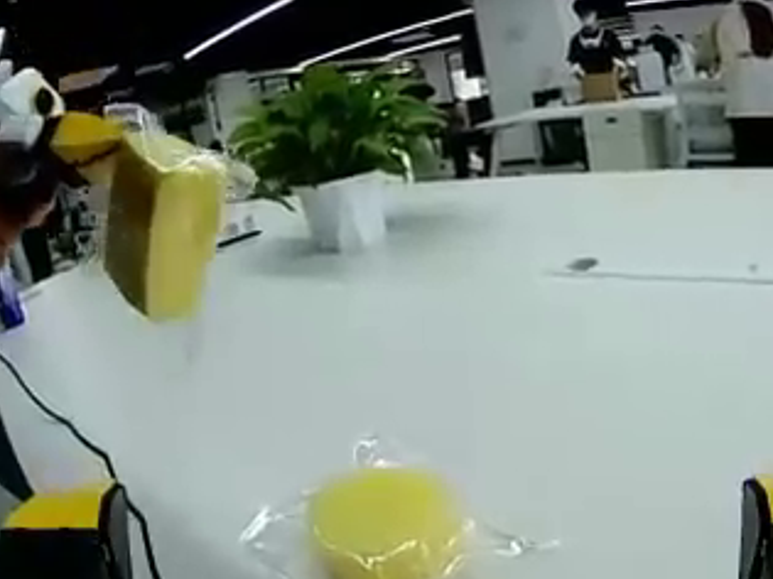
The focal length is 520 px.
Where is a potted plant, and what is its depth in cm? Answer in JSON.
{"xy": [325, 143], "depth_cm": 80.0}
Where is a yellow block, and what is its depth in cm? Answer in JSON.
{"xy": [386, 523], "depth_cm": 23.2}
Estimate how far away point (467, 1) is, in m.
5.620
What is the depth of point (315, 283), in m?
0.758
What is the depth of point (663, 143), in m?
3.133
